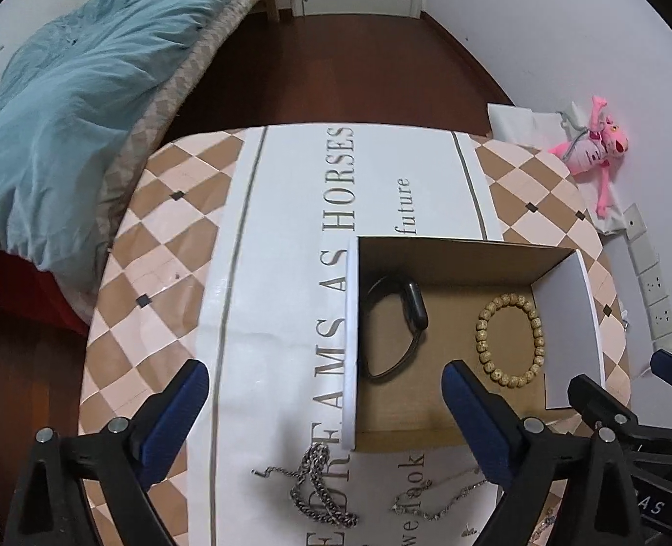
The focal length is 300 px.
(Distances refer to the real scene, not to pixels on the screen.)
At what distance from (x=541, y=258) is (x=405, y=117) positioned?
98.6 centimetres

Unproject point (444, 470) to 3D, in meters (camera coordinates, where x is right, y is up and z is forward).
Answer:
(0.082, -0.145, 0.176)

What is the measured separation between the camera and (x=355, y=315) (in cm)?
15.4

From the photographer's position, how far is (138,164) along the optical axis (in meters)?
0.360

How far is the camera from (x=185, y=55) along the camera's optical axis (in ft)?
1.419

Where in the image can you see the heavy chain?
[324, 489]

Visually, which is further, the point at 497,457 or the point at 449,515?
the point at 449,515

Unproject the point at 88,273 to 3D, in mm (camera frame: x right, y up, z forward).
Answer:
(-293, 1, 267)

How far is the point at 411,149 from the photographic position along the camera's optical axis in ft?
0.989

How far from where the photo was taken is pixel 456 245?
0.179m

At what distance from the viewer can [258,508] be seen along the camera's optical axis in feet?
0.534

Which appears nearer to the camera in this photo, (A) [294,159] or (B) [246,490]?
(B) [246,490]

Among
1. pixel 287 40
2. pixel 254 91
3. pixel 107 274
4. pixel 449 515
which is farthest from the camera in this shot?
pixel 287 40

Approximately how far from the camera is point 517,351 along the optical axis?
0.688 feet

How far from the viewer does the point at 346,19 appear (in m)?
1.494

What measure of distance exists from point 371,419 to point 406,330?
0.235ft

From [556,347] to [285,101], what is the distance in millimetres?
1172

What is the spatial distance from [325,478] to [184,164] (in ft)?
1.120
